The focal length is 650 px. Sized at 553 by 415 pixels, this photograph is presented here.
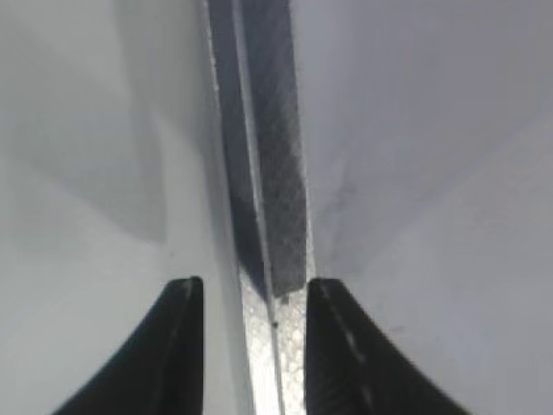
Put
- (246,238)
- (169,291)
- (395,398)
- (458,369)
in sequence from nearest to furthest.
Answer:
(395,398), (169,291), (246,238), (458,369)

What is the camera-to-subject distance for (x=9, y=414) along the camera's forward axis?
149 mm

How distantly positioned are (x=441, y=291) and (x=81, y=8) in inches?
3.95

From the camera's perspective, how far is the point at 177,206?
136mm

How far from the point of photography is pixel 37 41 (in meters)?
0.123

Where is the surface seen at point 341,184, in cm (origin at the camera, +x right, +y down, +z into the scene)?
(1.4, -0.5, 14.0)

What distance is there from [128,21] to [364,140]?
5.4cm

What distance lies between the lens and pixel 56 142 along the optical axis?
131 millimetres

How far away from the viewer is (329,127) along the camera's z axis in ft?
0.434

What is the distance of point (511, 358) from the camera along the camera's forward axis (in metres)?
0.164

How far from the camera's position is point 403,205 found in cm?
14.5

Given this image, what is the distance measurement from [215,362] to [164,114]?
0.055 m

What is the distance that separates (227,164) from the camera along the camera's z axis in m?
0.125

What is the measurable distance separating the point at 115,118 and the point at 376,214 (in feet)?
0.196

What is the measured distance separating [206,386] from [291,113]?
0.064 m

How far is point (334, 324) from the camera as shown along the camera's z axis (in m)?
0.100

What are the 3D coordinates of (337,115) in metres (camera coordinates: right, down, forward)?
(0.013, -0.019, 0.134)

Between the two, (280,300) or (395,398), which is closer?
(395,398)

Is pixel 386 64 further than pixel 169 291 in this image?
Yes

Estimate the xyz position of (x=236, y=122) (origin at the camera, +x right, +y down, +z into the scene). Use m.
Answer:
(-0.007, -0.016, 0.122)

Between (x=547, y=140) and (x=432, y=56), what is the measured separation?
34mm

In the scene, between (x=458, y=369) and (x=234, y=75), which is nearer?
(x=234, y=75)

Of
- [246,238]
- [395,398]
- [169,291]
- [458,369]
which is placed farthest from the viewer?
[458,369]
